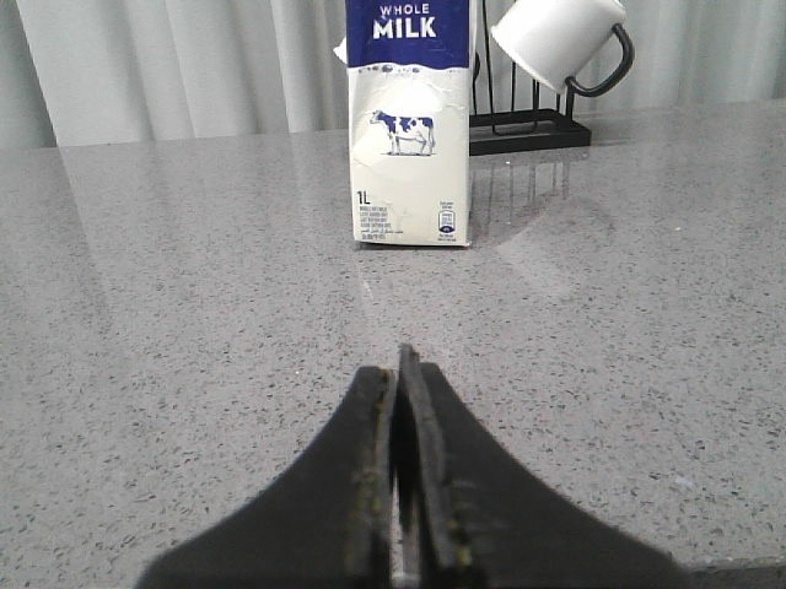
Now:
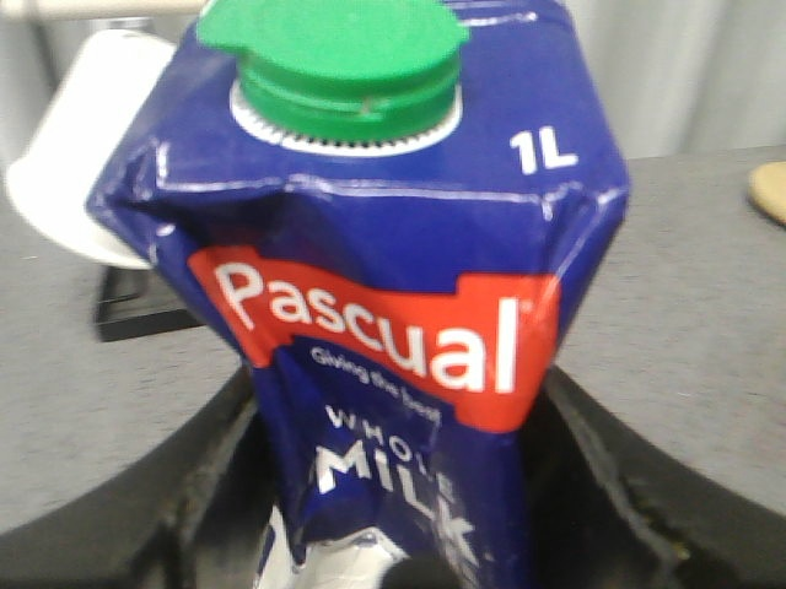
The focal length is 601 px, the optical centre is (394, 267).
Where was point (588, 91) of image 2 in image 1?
out of view
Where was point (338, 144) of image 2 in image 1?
out of view
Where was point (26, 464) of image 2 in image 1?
[346, 193]
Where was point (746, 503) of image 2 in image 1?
out of view
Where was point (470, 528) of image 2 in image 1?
out of view
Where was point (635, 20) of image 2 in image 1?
[733, 0]
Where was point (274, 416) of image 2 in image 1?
out of view
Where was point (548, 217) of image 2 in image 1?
out of view
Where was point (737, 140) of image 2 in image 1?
out of view
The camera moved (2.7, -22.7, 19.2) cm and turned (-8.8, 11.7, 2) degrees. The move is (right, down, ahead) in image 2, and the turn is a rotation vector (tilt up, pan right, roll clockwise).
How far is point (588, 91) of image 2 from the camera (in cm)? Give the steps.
In image 1: out of view, so can't triangulate
Estimated depth ≈ 7.7 cm
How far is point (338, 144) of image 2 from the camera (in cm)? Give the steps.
In image 1: out of view, so can't triangulate
Estimated depth ≈ 7.0 cm
